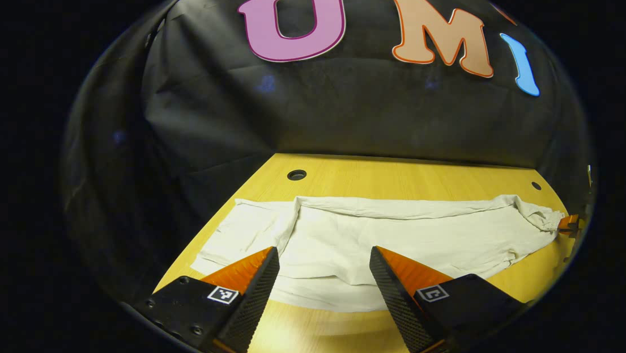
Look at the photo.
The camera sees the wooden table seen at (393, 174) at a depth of 47.1 centimeters.
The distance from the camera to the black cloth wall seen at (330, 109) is 45.9 centimeters.
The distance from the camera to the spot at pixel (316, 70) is 38.2 centimeters.
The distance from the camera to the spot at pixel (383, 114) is 42.4 centimeters.
